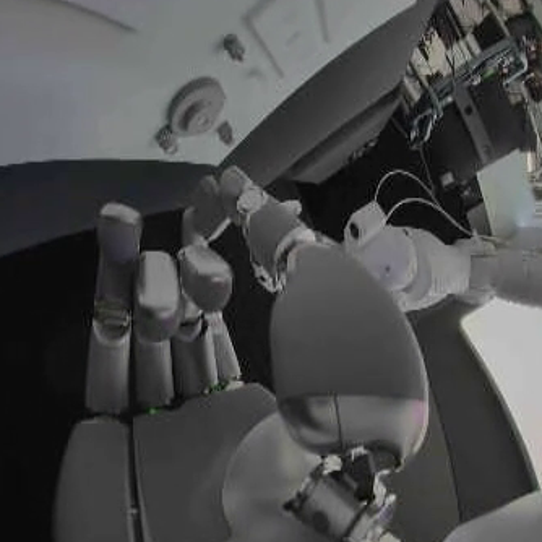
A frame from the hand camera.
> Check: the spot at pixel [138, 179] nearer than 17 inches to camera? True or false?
True.
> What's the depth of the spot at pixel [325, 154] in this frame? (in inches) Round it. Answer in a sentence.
The spot at pixel [325, 154] is at a depth of 37 inches.
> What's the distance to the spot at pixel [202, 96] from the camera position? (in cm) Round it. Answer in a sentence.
The estimated depth of the spot at pixel [202, 96] from the camera is 17 centimetres.
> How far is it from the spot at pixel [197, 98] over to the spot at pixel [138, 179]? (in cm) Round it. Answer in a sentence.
The 3D distance between the spot at pixel [197, 98] and the spot at pixel [138, 179] comes to 13 centimetres.
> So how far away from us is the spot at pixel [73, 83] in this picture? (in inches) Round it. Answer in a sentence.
In this image, the depth of the spot at pixel [73, 83] is roughly 3 inches.
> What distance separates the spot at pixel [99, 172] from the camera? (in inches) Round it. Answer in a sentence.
The spot at pixel [99, 172] lies at roughly 7 inches from the camera.
